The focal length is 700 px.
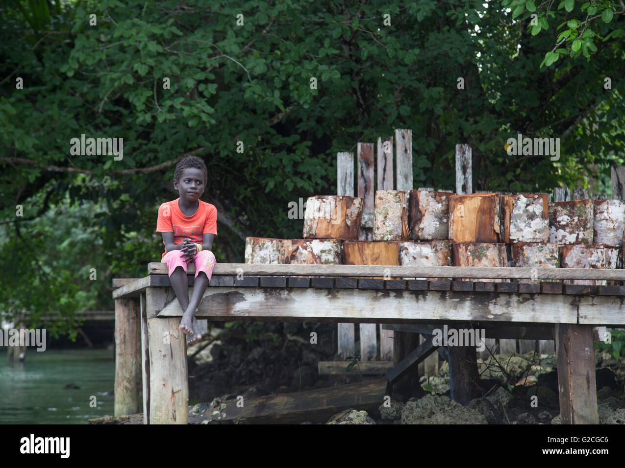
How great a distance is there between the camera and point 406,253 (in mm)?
5686

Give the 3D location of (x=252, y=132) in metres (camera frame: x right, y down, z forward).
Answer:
(-0.81, -1.37, 9.55)

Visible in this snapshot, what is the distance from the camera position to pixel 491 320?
16.8ft

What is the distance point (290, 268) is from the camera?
4946 millimetres

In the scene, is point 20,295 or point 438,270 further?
point 20,295

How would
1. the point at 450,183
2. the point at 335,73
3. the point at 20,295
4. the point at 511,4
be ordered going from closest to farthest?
the point at 511,4, the point at 335,73, the point at 450,183, the point at 20,295

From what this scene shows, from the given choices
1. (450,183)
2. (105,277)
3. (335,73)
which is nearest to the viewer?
(335,73)

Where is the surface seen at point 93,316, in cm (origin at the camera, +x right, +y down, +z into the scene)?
(-770, 292, 2474)

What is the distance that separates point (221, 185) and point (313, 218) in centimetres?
576

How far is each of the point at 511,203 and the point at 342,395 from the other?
3290 millimetres

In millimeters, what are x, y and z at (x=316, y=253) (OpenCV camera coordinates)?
(36, 156, 5664)

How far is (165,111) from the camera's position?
8473 millimetres

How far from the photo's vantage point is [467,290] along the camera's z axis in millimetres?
5056

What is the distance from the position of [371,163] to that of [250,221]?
12.8 ft

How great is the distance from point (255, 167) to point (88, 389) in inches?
254

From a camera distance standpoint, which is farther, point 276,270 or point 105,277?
point 105,277

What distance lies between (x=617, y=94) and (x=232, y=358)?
7.79 metres

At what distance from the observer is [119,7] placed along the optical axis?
29.9ft

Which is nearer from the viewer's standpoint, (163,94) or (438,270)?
(438,270)

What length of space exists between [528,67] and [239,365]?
697 cm

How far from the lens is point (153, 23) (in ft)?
29.4

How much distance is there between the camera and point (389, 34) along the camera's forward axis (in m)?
10.4

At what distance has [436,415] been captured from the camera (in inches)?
260
